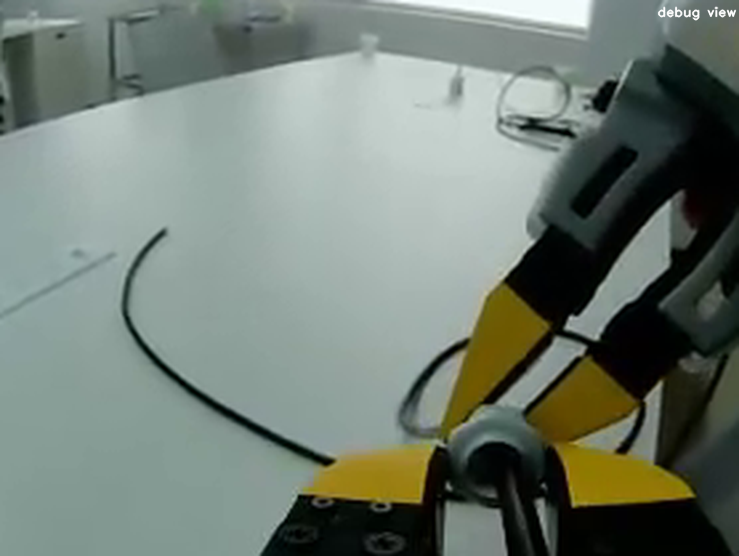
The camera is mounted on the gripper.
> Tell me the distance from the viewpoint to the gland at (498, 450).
approx. 121mm
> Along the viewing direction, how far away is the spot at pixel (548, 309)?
approx. 154mm
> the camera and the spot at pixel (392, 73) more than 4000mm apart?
no
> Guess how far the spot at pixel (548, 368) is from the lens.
approx. 463mm
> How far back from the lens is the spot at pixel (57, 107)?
approx. 3226mm
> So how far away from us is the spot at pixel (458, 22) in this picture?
approx. 2317mm
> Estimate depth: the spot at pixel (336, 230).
approx. 691mm
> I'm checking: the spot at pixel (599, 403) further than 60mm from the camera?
yes
